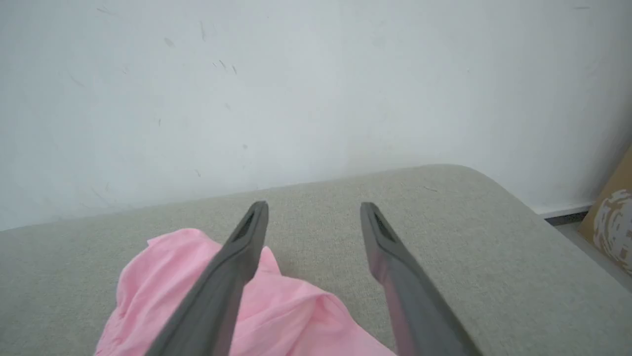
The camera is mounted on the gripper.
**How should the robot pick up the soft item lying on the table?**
Pinch a raised fold of the fabric between the fingers and lift it gently.

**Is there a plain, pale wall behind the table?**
Yes, there is a pale wall behind the table.

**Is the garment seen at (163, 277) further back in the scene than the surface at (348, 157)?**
No.

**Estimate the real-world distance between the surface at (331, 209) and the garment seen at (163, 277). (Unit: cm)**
Around 23.2 cm.

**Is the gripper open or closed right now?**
It is open.

